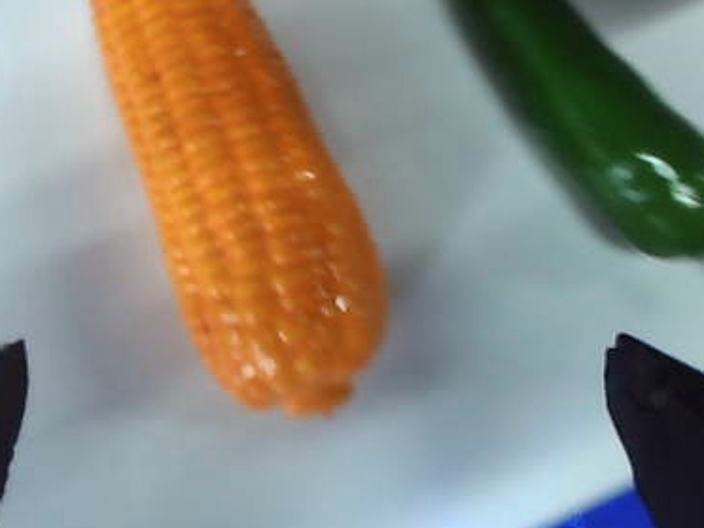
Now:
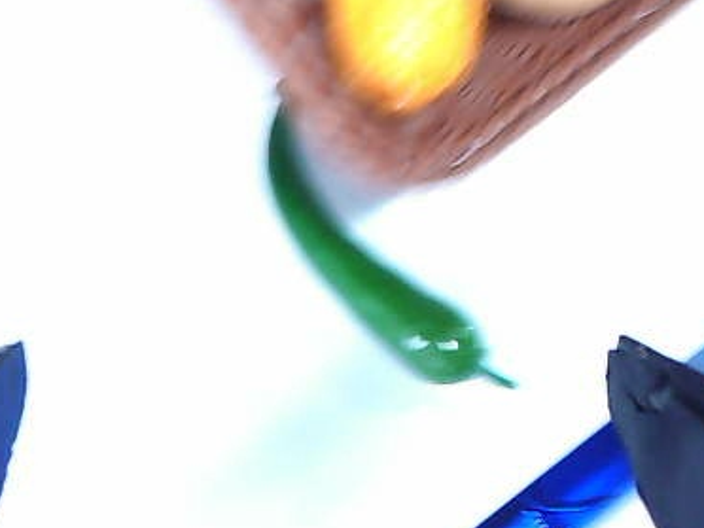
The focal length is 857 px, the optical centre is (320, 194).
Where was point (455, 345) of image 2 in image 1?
[697, 198]
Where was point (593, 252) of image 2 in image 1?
out of view
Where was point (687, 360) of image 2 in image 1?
out of view
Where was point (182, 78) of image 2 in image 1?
out of view
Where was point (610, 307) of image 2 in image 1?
out of view
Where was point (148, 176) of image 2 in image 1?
out of view
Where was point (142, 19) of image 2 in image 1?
out of view
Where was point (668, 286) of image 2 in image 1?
out of view
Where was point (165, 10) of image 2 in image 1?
out of view
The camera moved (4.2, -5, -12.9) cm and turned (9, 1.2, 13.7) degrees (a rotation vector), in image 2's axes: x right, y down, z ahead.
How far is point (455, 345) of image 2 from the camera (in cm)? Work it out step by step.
Same point in image 1: (697, 198)
Lens distortion: small
Without the rotation = (697, 198) rotated by (-9, -1.2, -13.7) degrees = (684, 244)
Parallax in x = 684 - 455 = 229 px
Pixels from centre = 684 - 320 = 364 px
Depth = (focal length * move right - pixels from centre * move ahead) / parallax = (857 * 4.2 - 364 * (-12.9)) / 229 = (3599.4 - (-4695.6)) / 229 = 8295 / 229 = 36.2 cm
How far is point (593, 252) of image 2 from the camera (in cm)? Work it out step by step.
Same point in image 1: out of view, so can't triangulate
Depth ≈ 38.4 cm
